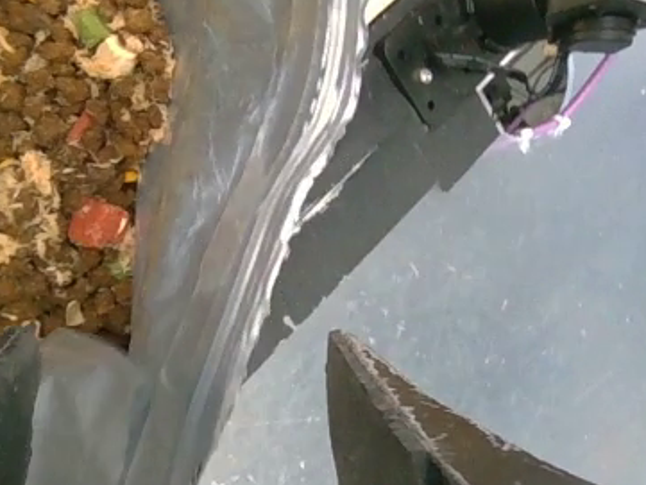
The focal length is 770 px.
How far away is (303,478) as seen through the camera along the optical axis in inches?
19.57

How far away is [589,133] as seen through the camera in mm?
622

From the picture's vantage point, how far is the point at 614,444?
0.670 m

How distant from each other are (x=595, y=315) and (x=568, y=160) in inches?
5.05

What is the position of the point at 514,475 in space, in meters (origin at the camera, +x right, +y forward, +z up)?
(0.020, 0.087, -0.025)

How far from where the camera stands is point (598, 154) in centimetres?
62.9

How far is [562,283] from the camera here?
618 millimetres

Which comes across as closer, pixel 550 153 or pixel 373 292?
pixel 373 292

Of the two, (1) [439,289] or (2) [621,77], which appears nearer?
(1) [439,289]

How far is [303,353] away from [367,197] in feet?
0.355

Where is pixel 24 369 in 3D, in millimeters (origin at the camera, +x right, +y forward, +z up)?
(-52, 128, -22)

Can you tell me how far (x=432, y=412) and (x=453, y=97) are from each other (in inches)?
17.79

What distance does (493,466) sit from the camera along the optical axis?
0.291 ft

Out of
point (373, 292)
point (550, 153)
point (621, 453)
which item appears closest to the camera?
point (373, 292)

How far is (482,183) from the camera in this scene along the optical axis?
56.2cm

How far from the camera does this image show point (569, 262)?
62.1 centimetres

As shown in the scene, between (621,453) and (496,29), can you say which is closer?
(496,29)

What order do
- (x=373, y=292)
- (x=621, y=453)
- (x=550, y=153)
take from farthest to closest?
(x=621, y=453) > (x=550, y=153) > (x=373, y=292)

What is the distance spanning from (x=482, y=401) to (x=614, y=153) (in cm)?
22.7

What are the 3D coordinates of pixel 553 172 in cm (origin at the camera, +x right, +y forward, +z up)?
(17.0, 60.3, 5.3)

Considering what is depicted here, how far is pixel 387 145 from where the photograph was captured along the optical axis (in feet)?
1.677

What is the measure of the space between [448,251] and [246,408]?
182 mm

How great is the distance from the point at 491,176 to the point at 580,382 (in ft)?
0.631
